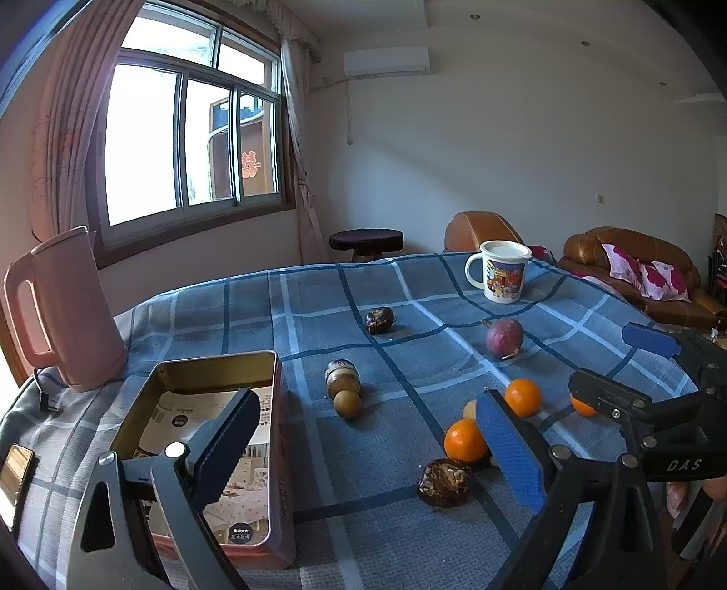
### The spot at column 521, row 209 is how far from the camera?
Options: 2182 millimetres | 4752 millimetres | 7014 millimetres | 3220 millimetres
2182 millimetres

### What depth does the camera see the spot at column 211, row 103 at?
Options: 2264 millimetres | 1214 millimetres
1214 millimetres

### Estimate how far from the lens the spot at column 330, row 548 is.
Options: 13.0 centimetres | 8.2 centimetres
13.0 centimetres

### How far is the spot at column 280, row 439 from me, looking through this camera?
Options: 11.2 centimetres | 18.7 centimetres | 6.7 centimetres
18.7 centimetres

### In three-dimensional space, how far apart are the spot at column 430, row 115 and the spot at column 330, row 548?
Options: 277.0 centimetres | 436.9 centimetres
277.0 centimetres

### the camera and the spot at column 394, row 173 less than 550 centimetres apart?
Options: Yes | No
Yes

